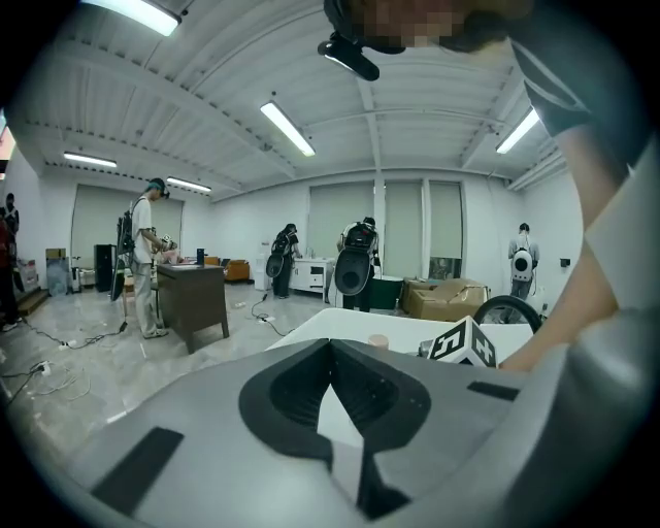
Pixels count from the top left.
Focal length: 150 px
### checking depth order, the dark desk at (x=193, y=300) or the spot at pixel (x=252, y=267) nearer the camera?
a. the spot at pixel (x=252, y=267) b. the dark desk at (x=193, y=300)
b.

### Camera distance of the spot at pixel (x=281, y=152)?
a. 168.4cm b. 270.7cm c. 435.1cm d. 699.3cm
b.

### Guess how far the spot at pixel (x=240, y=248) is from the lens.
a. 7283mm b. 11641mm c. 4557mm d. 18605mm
c.

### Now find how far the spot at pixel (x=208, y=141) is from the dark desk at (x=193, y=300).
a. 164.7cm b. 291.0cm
b.

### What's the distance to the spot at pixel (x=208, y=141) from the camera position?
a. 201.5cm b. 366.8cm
a.

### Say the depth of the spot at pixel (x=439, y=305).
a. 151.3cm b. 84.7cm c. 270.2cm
a.

